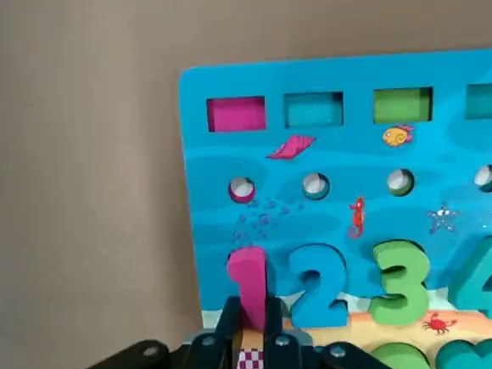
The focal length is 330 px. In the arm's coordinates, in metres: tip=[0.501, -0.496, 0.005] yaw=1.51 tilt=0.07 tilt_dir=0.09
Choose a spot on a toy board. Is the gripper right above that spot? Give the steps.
Toy board: at (366, 188)
Going straight down, the gripper lands at: (255, 315)
Gap right in the image ≈ 0.050 m
Gap up in the image ≈ 0.060 m
Image right, in the arm's axes = (cos(yaw), sin(yaw)) = (cos(1.51), sin(1.51)) = (0.061, 0.998)
Image up, in the arm's axes = (-sin(yaw), cos(yaw)) = (-0.998, 0.061)
Move = gap right × image right + gap up × image up = 0.050 × (0.061, 0.998) + 0.060 × (-0.998, 0.061) = (-0.057, 0.054) m
Goal = tip + move = (0.501, -0.496) + (-0.057, 0.054) = (0.444, -0.442) m
Length of the move = √((-0.057)² + 0.054²) = 0.079 m
Lined up (within 0.02 m)? 0.079 ≥ 0.02, so no
